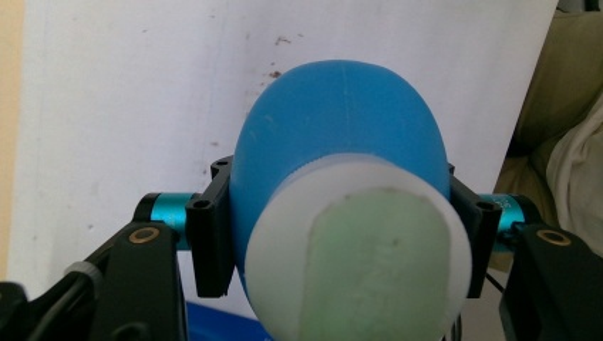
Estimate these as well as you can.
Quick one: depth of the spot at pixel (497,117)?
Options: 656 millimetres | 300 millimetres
300 millimetres
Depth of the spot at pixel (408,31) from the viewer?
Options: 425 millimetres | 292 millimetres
292 millimetres
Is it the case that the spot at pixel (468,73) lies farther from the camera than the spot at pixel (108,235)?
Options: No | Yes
No
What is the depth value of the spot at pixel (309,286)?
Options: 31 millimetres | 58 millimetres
58 millimetres
